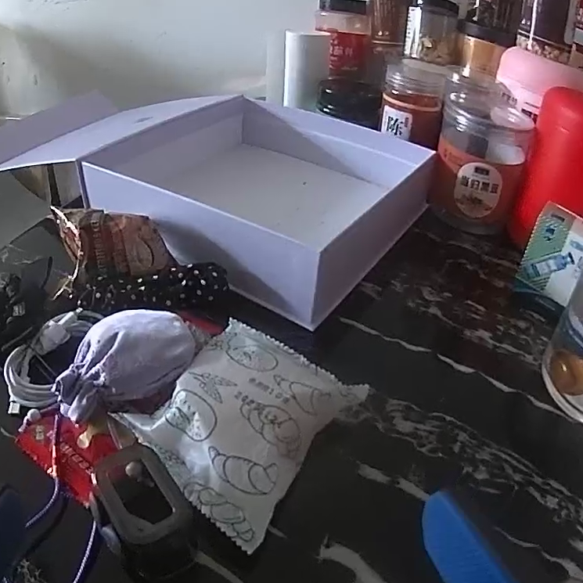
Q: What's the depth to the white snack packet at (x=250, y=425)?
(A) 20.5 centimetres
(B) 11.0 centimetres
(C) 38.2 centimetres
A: (A) 20.5 centimetres
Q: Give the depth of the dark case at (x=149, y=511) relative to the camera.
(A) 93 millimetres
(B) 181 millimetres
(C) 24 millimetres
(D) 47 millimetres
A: (B) 181 millimetres
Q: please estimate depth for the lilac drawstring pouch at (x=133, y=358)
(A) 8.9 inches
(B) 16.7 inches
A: (A) 8.9 inches
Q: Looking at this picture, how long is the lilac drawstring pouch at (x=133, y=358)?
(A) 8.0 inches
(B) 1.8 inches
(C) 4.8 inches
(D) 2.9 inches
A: (D) 2.9 inches
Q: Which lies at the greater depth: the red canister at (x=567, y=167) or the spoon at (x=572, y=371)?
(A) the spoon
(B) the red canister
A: (B) the red canister
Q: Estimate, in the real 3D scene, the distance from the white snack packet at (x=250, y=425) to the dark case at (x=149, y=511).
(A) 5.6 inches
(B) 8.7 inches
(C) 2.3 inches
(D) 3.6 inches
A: (C) 2.3 inches
